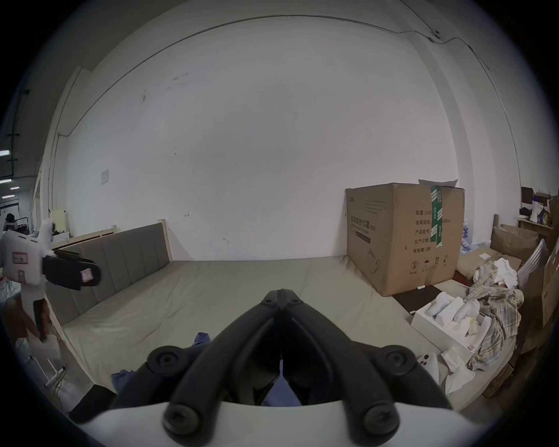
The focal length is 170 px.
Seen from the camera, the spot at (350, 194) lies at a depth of 1063 millimeters.
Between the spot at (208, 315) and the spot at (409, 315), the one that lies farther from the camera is the spot at (208, 315).
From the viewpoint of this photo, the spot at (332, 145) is 1086 millimeters away.
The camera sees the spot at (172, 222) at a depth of 1251 millimeters.
